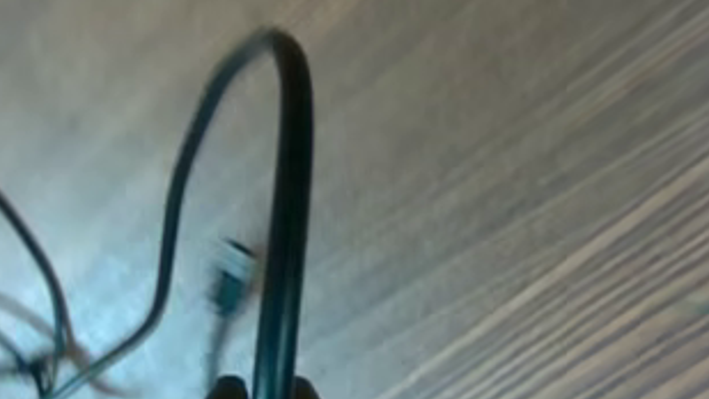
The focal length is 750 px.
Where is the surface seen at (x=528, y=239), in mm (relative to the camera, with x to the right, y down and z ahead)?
(60, 13, 272)

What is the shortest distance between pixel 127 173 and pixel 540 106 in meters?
0.17

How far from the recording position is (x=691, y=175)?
10.08 inches

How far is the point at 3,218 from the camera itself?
332 millimetres

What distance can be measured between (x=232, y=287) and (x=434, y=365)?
0.279 feet

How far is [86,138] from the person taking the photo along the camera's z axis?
0.32m

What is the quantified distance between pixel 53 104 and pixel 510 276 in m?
0.20

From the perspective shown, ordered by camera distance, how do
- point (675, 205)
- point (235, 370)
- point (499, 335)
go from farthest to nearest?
1. point (235, 370)
2. point (499, 335)
3. point (675, 205)

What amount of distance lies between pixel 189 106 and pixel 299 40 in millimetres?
55

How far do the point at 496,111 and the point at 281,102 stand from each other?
8.2cm

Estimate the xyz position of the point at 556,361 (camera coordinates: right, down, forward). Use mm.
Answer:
(70, 56, 276)

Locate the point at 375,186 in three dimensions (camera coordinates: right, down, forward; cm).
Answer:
(0.7, -0.5, 28.4)

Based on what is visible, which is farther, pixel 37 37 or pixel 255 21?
pixel 37 37

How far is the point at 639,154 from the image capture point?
0.851 feet

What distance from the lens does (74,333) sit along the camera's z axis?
33.0 centimetres

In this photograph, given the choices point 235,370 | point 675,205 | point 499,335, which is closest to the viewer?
point 675,205

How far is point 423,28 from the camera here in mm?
271

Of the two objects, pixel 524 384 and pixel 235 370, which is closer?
pixel 524 384

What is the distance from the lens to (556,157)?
266 mm

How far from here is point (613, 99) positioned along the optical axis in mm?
259

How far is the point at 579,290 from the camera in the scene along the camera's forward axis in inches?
10.65

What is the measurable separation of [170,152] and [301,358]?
9.9cm
